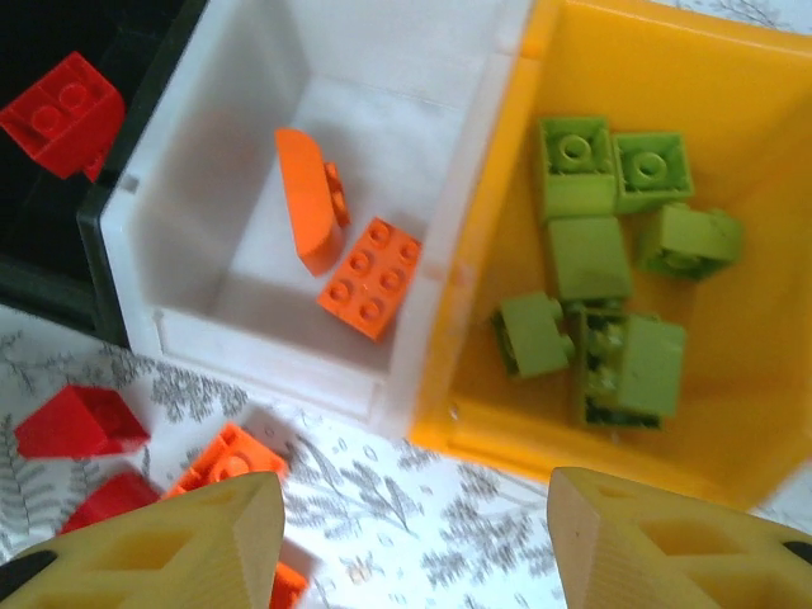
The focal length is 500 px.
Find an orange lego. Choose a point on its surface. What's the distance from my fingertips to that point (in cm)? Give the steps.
Where the fingertips would meet: pixel (416, 492), depth: about 9.3 cm
Orange lego: pixel (364, 292), depth: about 21.7 cm
Forward = object depth - fingertip depth = 21.7 - 9.3 = 12.4 cm
Right of the fingertips: about -2.1 cm
Down from the fingertips: about -4.1 cm
Distance = sqrt(forward^2 + right^2 + down^2) = sqrt(12.4^2 + (-2.1)^2 + (-4.1)^2) = 13.2 cm
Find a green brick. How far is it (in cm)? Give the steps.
Location: (652, 159)
Edges: (652, 133), (655, 208)
Size in pixels = sqrt((655 - 652)^2 + (208 - 133)^2) = 75 px
Physical size: about 3.4 cm
Distance = focal length * physical size / size in pixels = 500 * 3.4 / 75 = 22.7 cm
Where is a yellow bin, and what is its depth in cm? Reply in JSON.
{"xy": [650, 66], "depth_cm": 19.6}
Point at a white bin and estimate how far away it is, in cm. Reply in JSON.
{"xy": [396, 83], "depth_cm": 25.8}
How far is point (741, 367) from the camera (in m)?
0.178
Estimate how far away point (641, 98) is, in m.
0.213
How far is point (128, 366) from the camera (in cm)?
23.8
